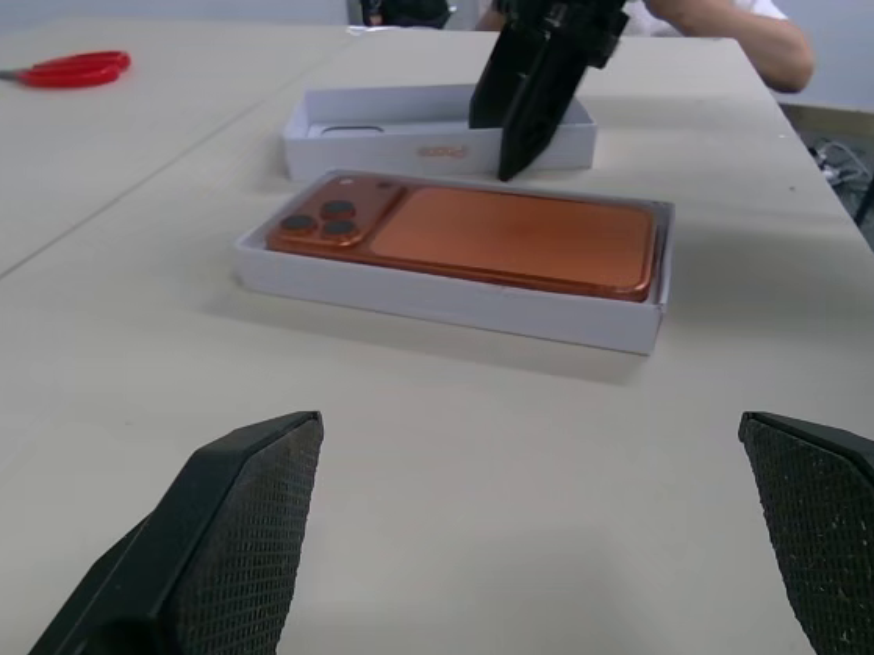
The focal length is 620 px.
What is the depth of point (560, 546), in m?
0.153
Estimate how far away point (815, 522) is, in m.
0.081
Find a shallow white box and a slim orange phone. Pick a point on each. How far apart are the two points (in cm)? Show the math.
Shallow white box: pixel (418, 141), depth ≈ 33.8 cm
Slim orange phone: pixel (585, 249), depth ≈ 24.6 cm
Offset in the image plane ≈ 10.9 cm
Depth offset = 33.8 − 24.6 = 9.2 cm
Distance = √(offset in the image plane² + depth offset²) = √(10.9² + 9.2²) = 14.3 cm
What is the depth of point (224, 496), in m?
0.067
